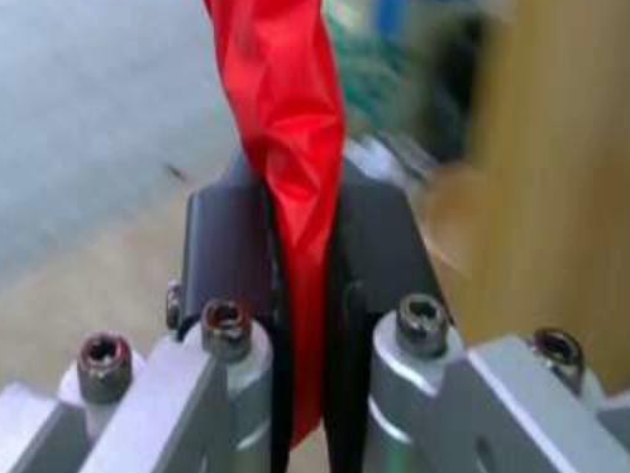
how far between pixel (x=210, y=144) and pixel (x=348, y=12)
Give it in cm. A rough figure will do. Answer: 28 centimeters
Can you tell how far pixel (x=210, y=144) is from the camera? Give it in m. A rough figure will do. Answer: 1.02 meters
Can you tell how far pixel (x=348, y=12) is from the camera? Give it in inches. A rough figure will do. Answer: 36 inches
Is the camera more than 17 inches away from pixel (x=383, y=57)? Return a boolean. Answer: true
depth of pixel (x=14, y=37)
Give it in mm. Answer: 1282 millimeters
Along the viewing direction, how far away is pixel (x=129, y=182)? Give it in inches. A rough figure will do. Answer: 37 inches
